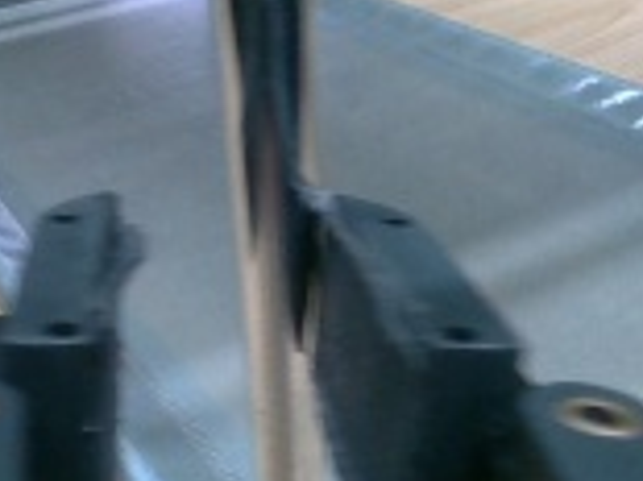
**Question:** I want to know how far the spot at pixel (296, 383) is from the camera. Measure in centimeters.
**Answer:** About 10.5 cm

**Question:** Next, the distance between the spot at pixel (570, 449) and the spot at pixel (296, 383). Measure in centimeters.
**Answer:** About 3.9 cm

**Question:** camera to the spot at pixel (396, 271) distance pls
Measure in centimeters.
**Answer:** About 8.8 cm

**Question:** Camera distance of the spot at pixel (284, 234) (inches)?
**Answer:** About 3.7 in

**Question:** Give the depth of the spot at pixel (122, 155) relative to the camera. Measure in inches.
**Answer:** About 14.2 in

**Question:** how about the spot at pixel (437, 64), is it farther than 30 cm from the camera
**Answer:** Yes

